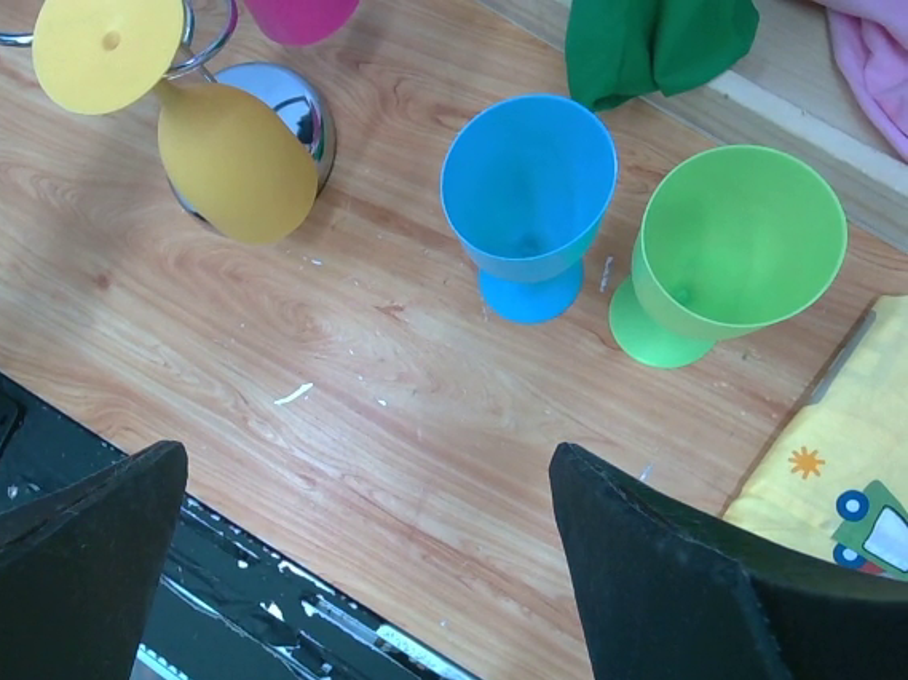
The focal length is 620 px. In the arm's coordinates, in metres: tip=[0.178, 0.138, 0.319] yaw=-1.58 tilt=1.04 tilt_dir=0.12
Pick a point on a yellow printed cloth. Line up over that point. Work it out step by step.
Yellow printed cloth: at (824, 495)
Spot straight below the gripper: (477, 470)
Gap right in the image ≈ 0.214 m
Gap up in the image ≈ -0.016 m
Image right, in the arm's axes = (cos(yaw), sin(yaw)) = (cos(-1.58), sin(-1.58)) = (-0.009, -1.000)
Image up, in the arm's axes = (-sin(yaw), cos(yaw)) = (1.000, -0.009)
Move = gap right * image right + gap up * image up = 0.214 * (-0.009, -1.000) + (-0.016) * (1.000, -0.009) = (-0.018, -0.214) m
New position = tip + move = (0.178, 0.138) + (-0.018, -0.214) = (0.160, -0.076) m
Length of the move = sqrt((-0.018)^2 + (-0.214)^2) = 0.215 m
Lined up before the move (within 0.02 m)? 0.215 >= 0.02, so no
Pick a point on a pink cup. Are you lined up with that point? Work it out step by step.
Pink cup: at (292, 23)
Spot straight below the gripper: (477, 470)
Gap right in the image ≈ -0.101 m
Gap up in the image ≈ 0.282 m
Image right, in the arm's axes = (cos(yaw), sin(yaw)) = (cos(-1.58), sin(-1.58)) = (-0.009, -1.000)
Image up, in the arm's axes = (-sin(yaw), cos(yaw)) = (1.000, -0.009)
Move = gap right * image right + gap up * image up = -0.101 * (-0.009, -1.000) + 0.282 * (1.000, -0.009) = (0.283, 0.098) m
New position = tip + move = (0.178, 0.138) + (0.283, 0.098) = (0.461, 0.236) m
Length of the move = sqrt(0.283^2 + 0.098^2) = 0.299 m
Lined up (within 0.02 m)? 0.299 >= 0.02, so no
